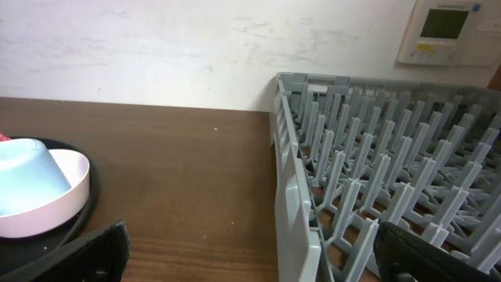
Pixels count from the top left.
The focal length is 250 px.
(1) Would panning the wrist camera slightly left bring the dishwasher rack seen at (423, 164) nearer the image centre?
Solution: no
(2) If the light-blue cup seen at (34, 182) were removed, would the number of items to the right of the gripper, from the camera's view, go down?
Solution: no
